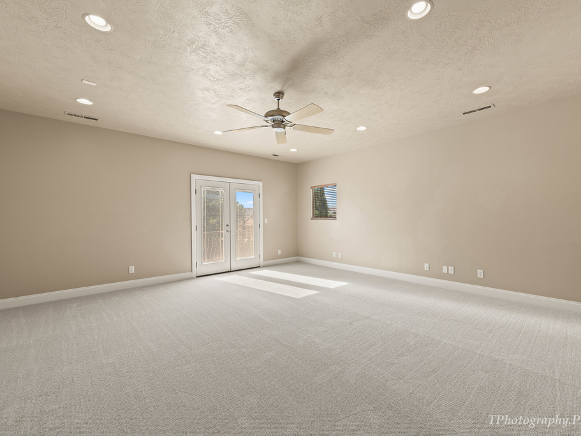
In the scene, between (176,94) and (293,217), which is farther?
(293,217)

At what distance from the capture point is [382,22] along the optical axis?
2094 mm

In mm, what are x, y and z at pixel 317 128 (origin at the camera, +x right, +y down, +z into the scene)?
(369, -1164, 3462)

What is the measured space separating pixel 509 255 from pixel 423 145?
2.31m

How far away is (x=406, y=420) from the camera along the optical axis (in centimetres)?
162

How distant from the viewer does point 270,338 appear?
2801 mm

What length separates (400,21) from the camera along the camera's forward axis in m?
2.08

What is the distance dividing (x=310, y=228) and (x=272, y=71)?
16.0 feet

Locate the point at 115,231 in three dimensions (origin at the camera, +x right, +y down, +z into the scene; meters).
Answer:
(-3.09, 0.24, 4.91)

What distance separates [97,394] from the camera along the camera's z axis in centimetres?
199

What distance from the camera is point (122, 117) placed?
14.0 ft

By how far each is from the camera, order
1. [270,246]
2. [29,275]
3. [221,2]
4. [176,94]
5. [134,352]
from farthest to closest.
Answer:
[270,246], [29,275], [176,94], [134,352], [221,2]

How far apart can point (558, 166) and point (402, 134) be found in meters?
2.32

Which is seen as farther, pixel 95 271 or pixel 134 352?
pixel 95 271

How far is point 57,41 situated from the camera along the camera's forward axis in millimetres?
2446

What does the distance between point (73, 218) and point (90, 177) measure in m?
0.74

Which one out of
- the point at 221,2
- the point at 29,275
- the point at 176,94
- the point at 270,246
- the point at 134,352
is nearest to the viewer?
the point at 221,2

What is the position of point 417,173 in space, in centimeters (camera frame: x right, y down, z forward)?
(242, -85, 495)

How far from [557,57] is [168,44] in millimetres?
3708

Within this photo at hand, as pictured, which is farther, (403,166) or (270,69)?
(403,166)

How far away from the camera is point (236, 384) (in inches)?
80.4

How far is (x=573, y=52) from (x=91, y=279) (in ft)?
22.8

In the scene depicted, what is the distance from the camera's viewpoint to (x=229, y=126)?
4.61m
